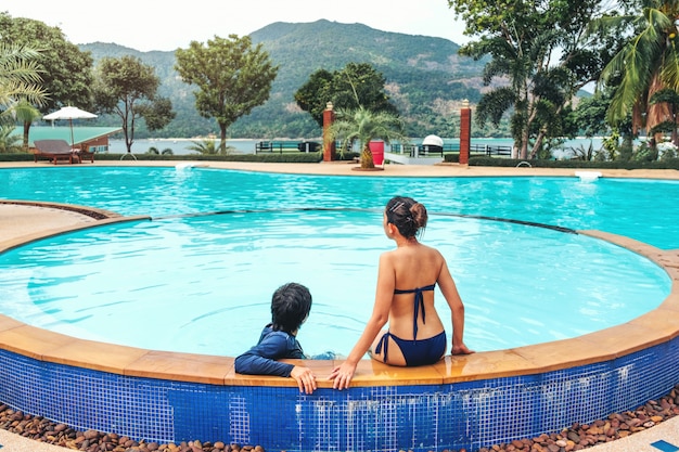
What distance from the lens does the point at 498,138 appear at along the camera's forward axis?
7462 cm

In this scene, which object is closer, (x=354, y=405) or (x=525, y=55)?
(x=354, y=405)

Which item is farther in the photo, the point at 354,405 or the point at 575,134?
the point at 575,134

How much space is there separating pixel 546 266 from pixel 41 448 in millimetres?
7397

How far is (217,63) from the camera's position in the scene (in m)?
36.9

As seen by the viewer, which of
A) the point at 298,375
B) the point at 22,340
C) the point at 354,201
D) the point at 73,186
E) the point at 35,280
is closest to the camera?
the point at 298,375

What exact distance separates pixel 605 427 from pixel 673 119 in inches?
986

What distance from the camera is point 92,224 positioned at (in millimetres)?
10820

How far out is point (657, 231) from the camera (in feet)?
37.8

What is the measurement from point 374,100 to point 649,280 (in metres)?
29.0

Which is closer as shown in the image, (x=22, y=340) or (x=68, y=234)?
(x=22, y=340)

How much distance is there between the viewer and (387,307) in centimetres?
328

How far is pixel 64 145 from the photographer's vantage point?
27312 millimetres

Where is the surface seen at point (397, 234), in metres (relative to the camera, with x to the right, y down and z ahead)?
(0.32, 0.05, 3.33)

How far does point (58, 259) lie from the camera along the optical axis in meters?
8.87

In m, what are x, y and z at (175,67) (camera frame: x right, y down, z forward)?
(-10.08, -9.72, 36.53)

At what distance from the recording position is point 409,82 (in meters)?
73.9

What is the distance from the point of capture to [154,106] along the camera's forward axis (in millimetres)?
47000

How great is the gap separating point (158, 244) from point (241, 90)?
2922 centimetres

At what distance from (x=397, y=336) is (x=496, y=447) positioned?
0.85 meters

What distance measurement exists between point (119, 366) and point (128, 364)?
0.05 m

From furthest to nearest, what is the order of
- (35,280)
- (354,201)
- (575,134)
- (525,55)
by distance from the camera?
(575,134), (525,55), (354,201), (35,280)

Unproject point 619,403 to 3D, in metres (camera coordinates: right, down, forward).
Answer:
(1.76, 1.12, 3.74)
